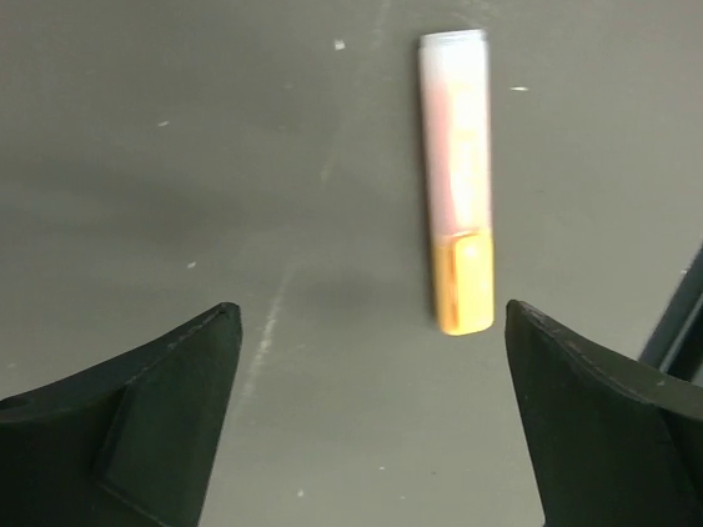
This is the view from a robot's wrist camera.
How far from the camera would you say the yellow-pink stick located at <457, 182> is? Measure in centimetres. Reply in plain English.

Seen from the camera, the yellow-pink stick located at <457, 182> lies at a depth of 18.2 centimetres.

Estimate the distance from the camera to pixel <327, 522>. Measure in centimetres. Reply in plain English.

Pixel <327, 522> has a depth from the camera of 24.2 centimetres.

At what distance from the camera does pixel <347, 140> appear? Measure in centimetres. Reply in plain English.

As far as I can tell, pixel <347, 140> is 18.0 centimetres from the camera.

Of pixel <370, 13> and pixel <255, 322>, which sits deeper in the scene? Reply in plain English.

Between pixel <370, 13> and pixel <255, 322>, the greater distance from the camera belongs to pixel <255, 322>.

Okay, pixel <679, 407> versus pixel <545, 316>: which one's closer to the camera? Reply in plain English.

Of pixel <545, 316> and pixel <679, 407>, the one nearer the lens is pixel <679, 407>.

Could you estimate how far pixel <493, 108> is from the camera? Measure in centimetres. Reply in plain English.

The distance between the lens and pixel <493, 108> is 18.5 centimetres.

